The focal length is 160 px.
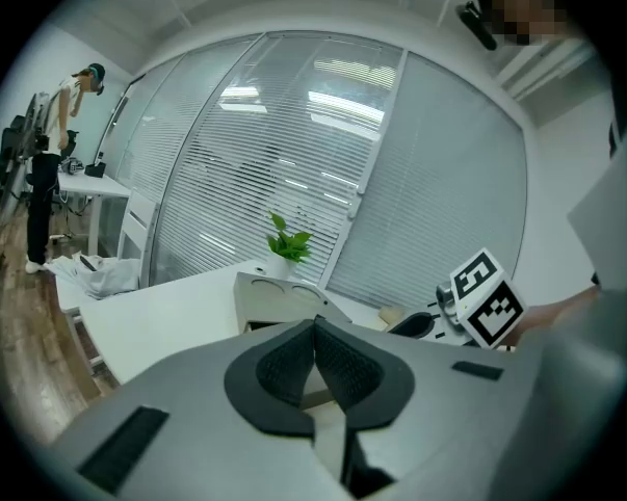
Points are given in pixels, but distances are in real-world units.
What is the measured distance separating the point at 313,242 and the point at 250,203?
0.346 meters

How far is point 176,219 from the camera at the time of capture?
73.1 cm

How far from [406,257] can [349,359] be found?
670 mm

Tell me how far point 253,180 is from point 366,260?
2.053 feet

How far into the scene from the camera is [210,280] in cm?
35.0

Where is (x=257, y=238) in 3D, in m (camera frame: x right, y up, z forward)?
(-0.254, 0.054, 0.684)

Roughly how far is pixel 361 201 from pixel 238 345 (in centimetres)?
64.3

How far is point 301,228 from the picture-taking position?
0.657 m

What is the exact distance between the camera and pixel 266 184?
659mm

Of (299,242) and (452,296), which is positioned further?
(299,242)

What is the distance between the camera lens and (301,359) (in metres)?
0.088

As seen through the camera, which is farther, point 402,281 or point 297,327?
point 402,281

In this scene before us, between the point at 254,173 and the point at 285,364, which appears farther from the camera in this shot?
the point at 254,173

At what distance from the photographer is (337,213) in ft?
2.084

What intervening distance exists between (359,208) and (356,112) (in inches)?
18.97

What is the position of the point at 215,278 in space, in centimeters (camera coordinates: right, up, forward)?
(-25.9, -7.4, 37.4)

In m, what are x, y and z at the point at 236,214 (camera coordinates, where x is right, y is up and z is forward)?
(-0.364, 0.169, 0.687)

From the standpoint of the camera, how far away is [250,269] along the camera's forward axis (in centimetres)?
54.1

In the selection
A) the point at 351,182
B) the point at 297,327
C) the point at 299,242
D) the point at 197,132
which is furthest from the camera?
the point at 197,132

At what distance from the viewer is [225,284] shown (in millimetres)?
367

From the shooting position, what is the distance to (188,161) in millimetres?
695

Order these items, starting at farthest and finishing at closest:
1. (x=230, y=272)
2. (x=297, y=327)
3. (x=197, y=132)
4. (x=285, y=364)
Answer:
1. (x=197, y=132)
2. (x=230, y=272)
3. (x=297, y=327)
4. (x=285, y=364)

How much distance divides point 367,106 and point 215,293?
968mm
